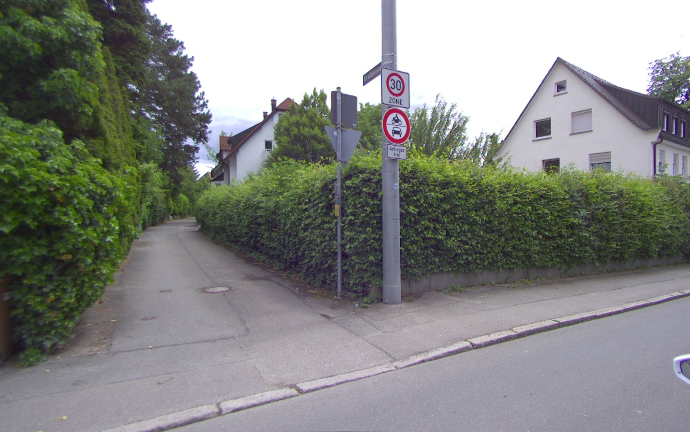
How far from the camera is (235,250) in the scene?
44.0ft

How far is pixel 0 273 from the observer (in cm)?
356

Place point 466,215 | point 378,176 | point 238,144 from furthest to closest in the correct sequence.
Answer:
point 238,144 > point 466,215 > point 378,176

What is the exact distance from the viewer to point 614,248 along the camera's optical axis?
34.5ft

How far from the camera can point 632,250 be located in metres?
11.4

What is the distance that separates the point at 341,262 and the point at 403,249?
1170mm

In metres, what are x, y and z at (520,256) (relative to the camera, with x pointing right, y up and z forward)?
(4.05, -0.86, 8.30)

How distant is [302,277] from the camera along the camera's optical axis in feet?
26.6

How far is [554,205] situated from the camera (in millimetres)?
8756

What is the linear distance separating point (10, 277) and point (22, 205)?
828 millimetres

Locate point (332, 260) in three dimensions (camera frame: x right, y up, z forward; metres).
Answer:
(-0.28, -0.77, 6.82)

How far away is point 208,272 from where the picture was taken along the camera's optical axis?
345 inches

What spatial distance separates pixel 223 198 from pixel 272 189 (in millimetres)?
5927

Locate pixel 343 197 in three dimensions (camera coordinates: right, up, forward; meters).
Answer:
(-0.08, 0.37, 6.64)

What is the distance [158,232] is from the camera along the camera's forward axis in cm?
2146

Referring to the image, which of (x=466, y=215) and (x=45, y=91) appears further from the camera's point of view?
(x=466, y=215)

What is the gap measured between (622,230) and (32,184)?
13213 mm

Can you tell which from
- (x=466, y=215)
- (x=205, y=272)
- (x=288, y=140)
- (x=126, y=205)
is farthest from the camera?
(x=288, y=140)

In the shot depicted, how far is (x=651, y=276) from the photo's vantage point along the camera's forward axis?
961 cm

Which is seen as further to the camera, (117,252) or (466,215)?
(466,215)

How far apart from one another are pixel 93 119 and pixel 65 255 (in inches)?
72.7

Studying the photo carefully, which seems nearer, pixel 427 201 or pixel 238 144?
pixel 427 201

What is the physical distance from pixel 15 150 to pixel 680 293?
11.7m
